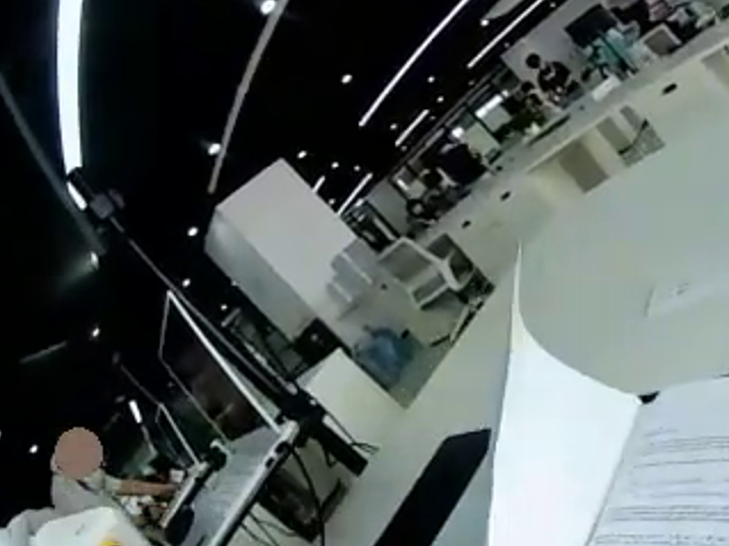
What's the distance from my viewpoint to the spot at (x=451, y=396)? Roughly is fine. Answer in a sentence.
Answer: By my estimate, the spot at (x=451, y=396) is 2 feet from the camera.
How far from the camera would you say the spot at (x=307, y=348) is? Roughly is fine. Answer in a sentence.
Answer: Relative to the camera, the spot at (x=307, y=348) sits at a depth of 16 feet.
I want to know how far the spot at (x=469, y=250) is from the camera. Roughly is fine. Answer in a sentence.
Answer: The camera's distance to the spot at (x=469, y=250) comes out to 10 feet.
Report the depth value at the spot at (x=414, y=190). Roughly is fine. Answer in a sentence.
Answer: The spot at (x=414, y=190) has a depth from the camera of 18 feet.
Check which of the spot at (x=567, y=62) and the spot at (x=643, y=181) is farther from the camera. Answer in a sentence.
Answer: Ranking the spot at (x=567, y=62) and the spot at (x=643, y=181) by depth, the farther comes out as the spot at (x=567, y=62).
At what distance from the camera does the spot at (x=293, y=218) appear? Roughly is fine. Answer in a sentence.
Answer: Looking through the camera, the spot at (x=293, y=218) is about 16 feet away.
How far would I have to move to get from the spot at (x=451, y=396) to the spot at (x=469, y=250) in a straight line? Roughly is fine. Answer in a sentence.
Answer: The real-world distance between the spot at (x=451, y=396) and the spot at (x=469, y=250) is approximately 8 feet.
